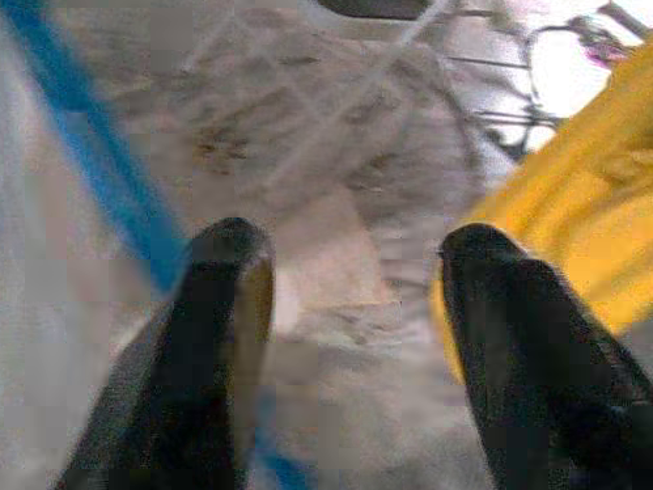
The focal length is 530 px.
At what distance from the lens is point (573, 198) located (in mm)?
721

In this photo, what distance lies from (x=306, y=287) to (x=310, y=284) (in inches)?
0.45

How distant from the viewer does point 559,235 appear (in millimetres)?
729

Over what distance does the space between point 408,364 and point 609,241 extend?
1.522ft

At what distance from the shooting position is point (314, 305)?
0.999 m

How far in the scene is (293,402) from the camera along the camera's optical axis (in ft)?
2.876

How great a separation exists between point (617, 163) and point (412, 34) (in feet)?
1.541

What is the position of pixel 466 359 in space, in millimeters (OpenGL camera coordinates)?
(24, -19, -90)

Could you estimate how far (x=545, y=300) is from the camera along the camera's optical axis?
71 mm

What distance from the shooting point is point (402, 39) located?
98.6cm

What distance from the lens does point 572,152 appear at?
2.405 feet

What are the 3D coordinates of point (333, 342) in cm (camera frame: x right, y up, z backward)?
(1.1, -17.7, -96.8)

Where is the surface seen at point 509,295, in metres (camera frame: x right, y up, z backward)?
(0.025, -0.007, -0.072)

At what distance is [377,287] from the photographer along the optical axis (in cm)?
107.8

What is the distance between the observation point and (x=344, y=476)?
2.759ft

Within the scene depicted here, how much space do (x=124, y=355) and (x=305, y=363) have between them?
87.6 cm

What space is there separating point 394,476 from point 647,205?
1.827 ft

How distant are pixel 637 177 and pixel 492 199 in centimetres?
23.2
